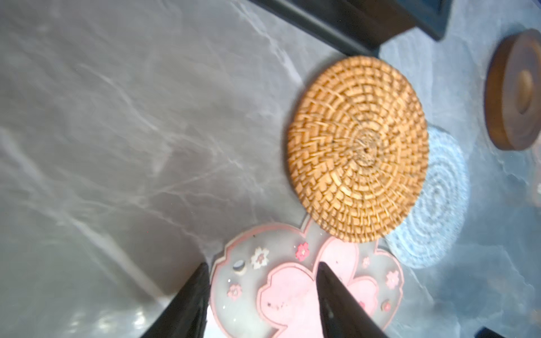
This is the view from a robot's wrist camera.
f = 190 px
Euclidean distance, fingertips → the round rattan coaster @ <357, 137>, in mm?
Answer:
The round rattan coaster @ <357, 137> is 91mm away.
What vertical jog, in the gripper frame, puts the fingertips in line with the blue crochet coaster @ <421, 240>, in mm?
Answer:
It's 30mm down in the gripper's frame.
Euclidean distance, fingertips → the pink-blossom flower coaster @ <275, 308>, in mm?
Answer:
The pink-blossom flower coaster @ <275, 308> is 36mm away.
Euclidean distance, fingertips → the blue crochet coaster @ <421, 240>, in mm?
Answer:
The blue crochet coaster @ <421, 240> is 140mm away.
